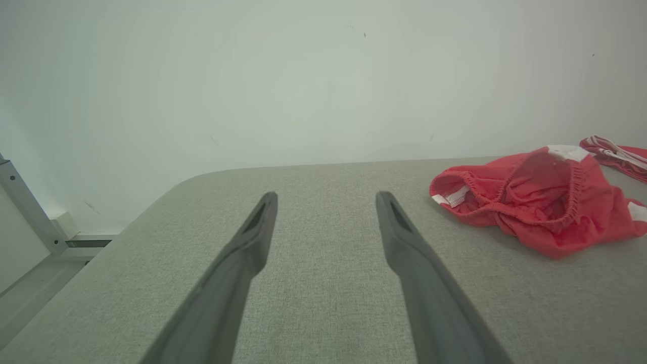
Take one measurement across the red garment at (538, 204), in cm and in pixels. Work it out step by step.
Physical span ≈ 10.7 cm
Opposite edges: (527, 153), (550, 257)
Span in the image = √((550 − 527)² + (257 − 153)²) = 107 px
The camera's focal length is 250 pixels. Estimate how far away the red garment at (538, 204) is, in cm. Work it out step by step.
Depth = focal length × physical span ÷ span in the image = 250 × 10.7 ÷ 107 = 25.0 cm
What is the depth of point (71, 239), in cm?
73.6
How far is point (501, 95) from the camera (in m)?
0.597
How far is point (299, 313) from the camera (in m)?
0.217
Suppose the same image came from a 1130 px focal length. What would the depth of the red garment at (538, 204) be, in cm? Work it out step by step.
Depth = focal length × physical span ÷ span in the image = 1130 × 10.7 ÷ 107 = 113.0 cm
